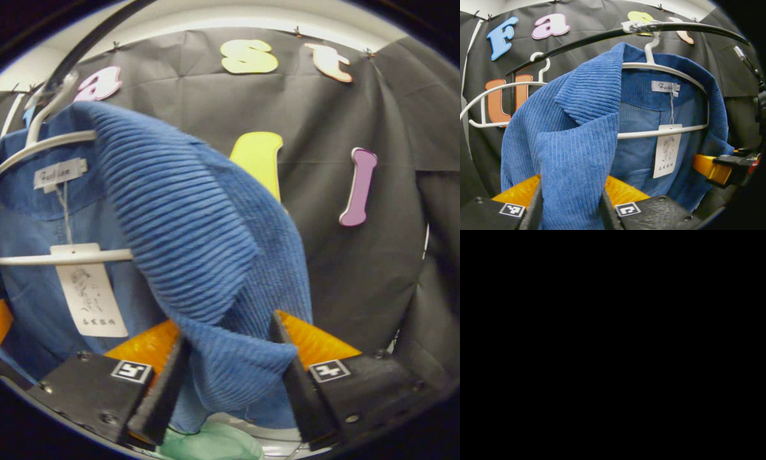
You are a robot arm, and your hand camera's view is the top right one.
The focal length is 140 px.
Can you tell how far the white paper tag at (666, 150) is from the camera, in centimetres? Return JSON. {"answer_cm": 18.8}
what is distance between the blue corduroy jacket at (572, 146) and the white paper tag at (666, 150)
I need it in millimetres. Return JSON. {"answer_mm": 152}
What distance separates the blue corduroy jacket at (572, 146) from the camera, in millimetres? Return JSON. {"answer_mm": 94}
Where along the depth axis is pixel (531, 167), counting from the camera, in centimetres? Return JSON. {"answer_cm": 10.7}
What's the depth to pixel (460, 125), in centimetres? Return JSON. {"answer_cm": 32.7}
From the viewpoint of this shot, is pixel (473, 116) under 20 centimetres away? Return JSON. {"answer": false}
